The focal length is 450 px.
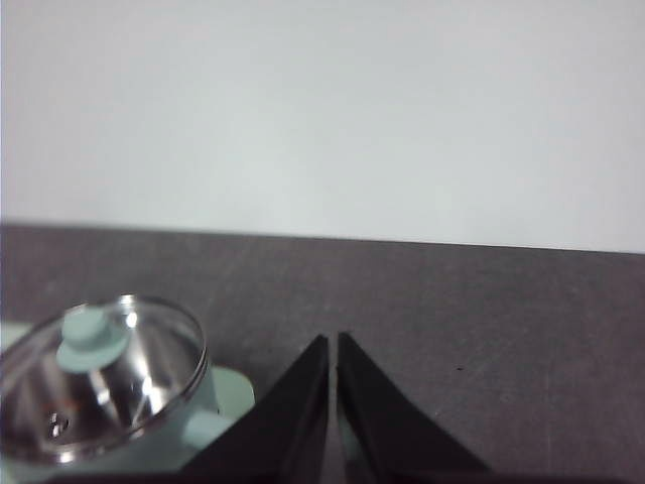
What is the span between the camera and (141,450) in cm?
29.8

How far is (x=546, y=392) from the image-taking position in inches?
19.48

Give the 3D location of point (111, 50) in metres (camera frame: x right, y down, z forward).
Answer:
(-0.340, -0.294, 0.708)

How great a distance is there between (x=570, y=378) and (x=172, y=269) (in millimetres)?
575

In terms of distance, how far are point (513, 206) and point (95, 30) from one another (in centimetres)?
70.2

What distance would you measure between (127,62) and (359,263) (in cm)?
48.1

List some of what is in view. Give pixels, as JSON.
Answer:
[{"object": "bright metal ring", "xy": [101, 378]}]

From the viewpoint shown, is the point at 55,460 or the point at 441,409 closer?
the point at 55,460

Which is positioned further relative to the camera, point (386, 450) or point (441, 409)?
point (441, 409)

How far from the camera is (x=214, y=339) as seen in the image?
1.909 feet

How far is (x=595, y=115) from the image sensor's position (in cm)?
63.7

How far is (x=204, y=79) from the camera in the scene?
70.5 cm

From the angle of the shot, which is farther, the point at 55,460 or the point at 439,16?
the point at 439,16

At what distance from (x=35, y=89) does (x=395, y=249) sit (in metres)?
0.66

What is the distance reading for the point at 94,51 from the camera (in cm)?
71.3

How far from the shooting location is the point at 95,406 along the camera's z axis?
0.36 meters

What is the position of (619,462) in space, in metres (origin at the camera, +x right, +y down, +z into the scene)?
(0.268, 0.206, 0.420)

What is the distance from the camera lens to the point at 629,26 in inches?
22.72
